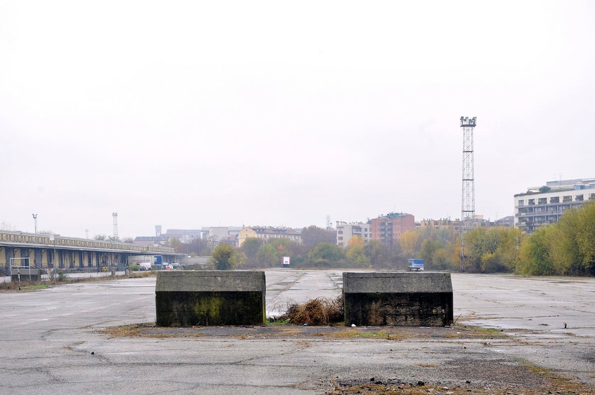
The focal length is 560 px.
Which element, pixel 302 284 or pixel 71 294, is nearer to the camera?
pixel 71 294

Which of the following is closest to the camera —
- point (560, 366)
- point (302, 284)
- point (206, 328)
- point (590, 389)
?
point (590, 389)

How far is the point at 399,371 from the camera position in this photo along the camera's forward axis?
25.5 feet

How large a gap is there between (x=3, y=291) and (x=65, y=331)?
1069 inches

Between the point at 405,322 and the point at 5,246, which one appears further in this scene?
the point at 5,246

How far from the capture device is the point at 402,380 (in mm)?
7250

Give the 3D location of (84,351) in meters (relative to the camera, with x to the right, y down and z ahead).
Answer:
(-3.69, 2.66, 9.76)

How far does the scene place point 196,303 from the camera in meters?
13.4

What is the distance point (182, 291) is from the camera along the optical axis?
1345cm

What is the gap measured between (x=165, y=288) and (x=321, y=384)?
7.33 m

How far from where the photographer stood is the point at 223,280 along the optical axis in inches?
537

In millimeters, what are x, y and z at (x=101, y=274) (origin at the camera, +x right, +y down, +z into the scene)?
(-24544, 9650, 70562)

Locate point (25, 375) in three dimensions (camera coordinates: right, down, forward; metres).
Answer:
(-3.76, 2.46, 7.78)

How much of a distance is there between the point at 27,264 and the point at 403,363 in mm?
80376

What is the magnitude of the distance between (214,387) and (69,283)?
4633cm

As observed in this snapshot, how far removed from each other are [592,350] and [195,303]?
839 centimetres

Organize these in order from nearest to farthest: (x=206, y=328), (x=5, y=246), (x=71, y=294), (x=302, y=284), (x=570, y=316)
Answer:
(x=206, y=328), (x=570, y=316), (x=71, y=294), (x=302, y=284), (x=5, y=246)

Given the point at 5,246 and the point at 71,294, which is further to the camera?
the point at 5,246

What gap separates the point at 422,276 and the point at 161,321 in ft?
20.7

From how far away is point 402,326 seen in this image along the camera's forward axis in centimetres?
1326

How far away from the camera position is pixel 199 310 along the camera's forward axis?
13.4m

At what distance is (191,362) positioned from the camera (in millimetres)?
8508

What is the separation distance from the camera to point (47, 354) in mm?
9484
